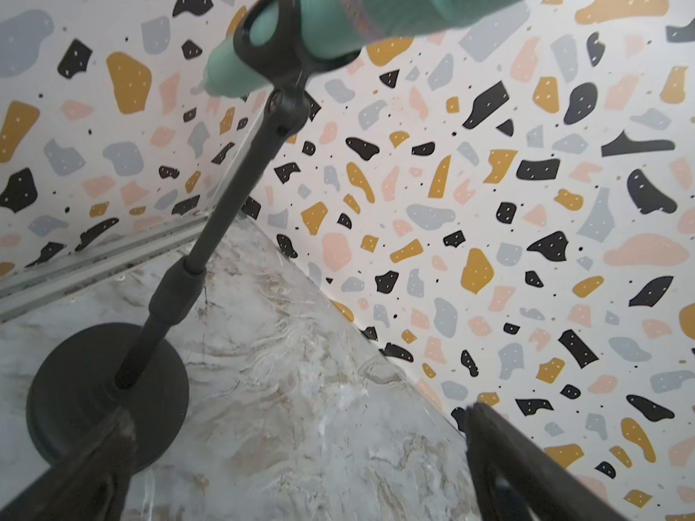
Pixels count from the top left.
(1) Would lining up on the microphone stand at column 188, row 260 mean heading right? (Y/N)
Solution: N
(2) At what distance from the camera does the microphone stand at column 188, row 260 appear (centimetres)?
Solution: Approximately 19.5 centimeters
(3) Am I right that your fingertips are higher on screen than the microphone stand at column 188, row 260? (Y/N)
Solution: N
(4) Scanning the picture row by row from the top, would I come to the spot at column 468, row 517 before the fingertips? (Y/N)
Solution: N
